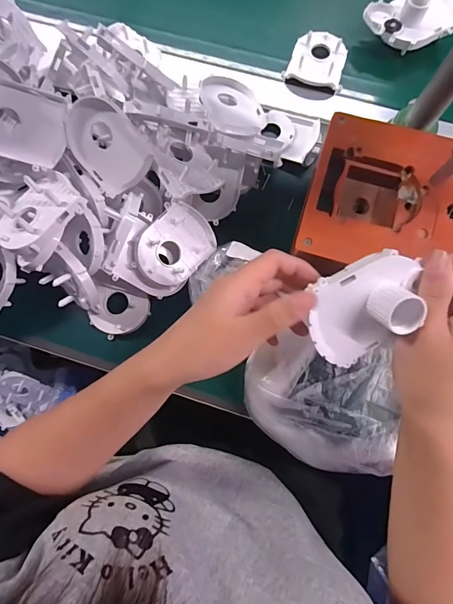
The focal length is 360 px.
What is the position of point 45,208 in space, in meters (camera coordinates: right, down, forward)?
(-0.163, -0.084, 0.322)

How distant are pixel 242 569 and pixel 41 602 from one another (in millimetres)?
131

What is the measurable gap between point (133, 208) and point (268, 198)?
0.159m

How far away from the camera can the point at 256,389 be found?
342 millimetres

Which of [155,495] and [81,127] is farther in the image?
[81,127]

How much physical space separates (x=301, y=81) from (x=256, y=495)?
1.529 feet

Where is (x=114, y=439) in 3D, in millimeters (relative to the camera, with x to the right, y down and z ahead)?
(-87, 107, 282)

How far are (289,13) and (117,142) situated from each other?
4.626 feet

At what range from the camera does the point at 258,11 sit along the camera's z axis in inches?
54.22

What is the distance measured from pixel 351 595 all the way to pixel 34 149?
43.9 centimetres

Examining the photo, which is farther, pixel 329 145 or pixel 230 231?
pixel 230 231

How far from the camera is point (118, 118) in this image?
1.070 feet

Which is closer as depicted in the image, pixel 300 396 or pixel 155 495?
pixel 155 495

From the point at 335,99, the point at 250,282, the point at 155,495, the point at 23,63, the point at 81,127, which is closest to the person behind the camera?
the point at 250,282

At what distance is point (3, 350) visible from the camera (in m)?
0.567

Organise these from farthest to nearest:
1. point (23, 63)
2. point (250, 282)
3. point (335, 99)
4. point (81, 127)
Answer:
1. point (335, 99)
2. point (23, 63)
3. point (81, 127)
4. point (250, 282)

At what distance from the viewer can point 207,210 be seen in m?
0.389

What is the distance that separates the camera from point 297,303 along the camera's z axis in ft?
0.745

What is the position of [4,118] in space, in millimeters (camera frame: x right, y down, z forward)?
(-209, -172, 335)

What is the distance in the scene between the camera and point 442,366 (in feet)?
0.795

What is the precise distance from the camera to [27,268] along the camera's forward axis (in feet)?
1.088

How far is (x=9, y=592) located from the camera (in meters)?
0.198

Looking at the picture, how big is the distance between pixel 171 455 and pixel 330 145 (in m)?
0.358
